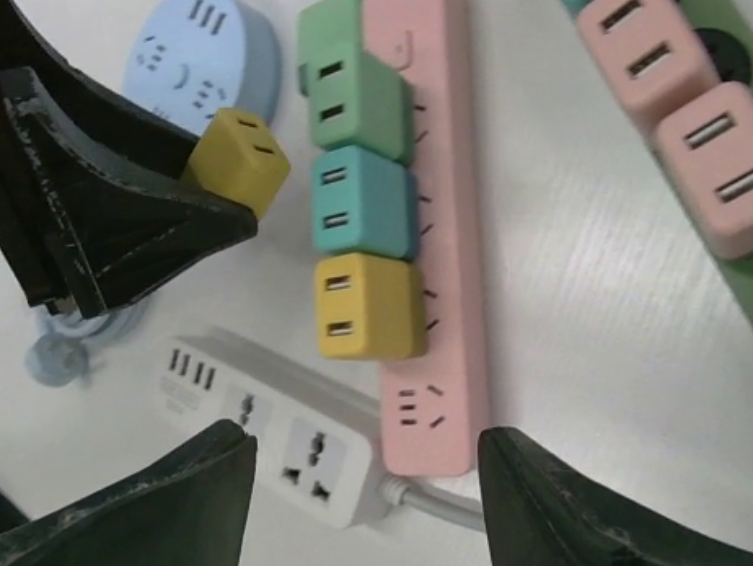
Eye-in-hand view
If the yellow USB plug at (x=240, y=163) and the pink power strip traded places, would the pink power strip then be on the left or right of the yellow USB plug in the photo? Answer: left
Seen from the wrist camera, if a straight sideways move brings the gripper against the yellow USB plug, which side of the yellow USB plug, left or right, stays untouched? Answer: left
